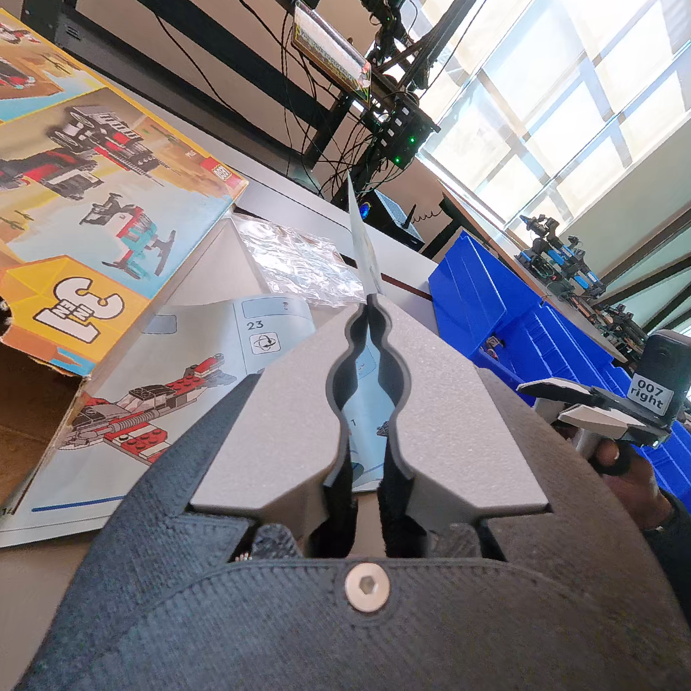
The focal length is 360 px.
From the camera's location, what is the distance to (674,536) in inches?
13.04

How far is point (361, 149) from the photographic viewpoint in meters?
2.312

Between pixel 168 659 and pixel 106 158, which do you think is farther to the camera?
pixel 106 158

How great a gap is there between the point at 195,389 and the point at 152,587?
0.145 m

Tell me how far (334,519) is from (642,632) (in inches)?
7.01

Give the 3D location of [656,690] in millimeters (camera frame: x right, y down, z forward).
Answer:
(36, 39, 40)

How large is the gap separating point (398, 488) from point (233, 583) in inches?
1.33

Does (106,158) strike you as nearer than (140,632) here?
No

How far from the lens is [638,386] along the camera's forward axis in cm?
36.7

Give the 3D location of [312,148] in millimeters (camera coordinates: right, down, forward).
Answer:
(-179, -1145, 2114)

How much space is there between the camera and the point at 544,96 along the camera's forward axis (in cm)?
283.0

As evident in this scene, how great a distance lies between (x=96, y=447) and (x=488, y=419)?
162 mm

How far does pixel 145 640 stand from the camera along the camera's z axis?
0.047 meters

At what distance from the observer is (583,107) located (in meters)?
3.000

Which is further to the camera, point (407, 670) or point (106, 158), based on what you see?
point (106, 158)

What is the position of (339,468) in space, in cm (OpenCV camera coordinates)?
(-0.1, 2.4, 7.2)

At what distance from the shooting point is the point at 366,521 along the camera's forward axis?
8.75 inches

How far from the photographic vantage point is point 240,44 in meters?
1.694

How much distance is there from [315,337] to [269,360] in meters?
0.102

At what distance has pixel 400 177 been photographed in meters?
2.925

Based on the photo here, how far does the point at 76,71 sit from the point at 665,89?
4.676 metres
